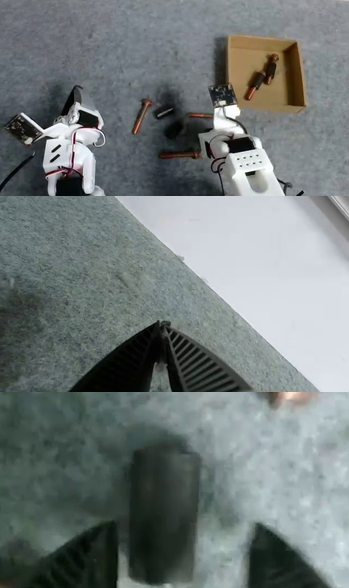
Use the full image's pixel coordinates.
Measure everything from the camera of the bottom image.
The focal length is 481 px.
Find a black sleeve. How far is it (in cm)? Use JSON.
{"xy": [164, 511], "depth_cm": 12.0}
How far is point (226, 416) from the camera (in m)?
0.130
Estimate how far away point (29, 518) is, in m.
0.133
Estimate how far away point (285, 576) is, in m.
0.102
